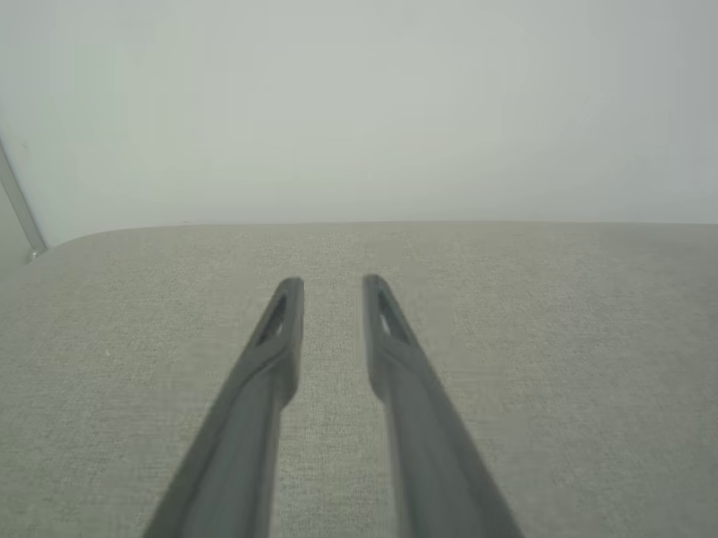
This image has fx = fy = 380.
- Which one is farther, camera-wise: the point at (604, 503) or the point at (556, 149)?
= point at (556, 149)
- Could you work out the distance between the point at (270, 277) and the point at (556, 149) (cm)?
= 55.1
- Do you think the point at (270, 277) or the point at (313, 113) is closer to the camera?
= point at (270, 277)
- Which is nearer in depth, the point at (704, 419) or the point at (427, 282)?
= point at (704, 419)
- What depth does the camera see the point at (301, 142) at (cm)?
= 62.4
